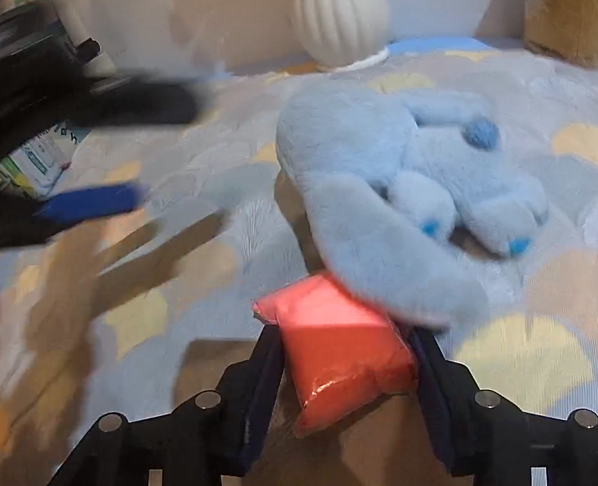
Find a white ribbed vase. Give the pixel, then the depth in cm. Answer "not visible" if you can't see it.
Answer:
(342, 15), 23.4 cm
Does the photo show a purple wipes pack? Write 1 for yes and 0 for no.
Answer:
0
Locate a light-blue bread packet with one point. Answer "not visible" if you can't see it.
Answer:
not visible
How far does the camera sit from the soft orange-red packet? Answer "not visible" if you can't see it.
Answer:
10.1 cm
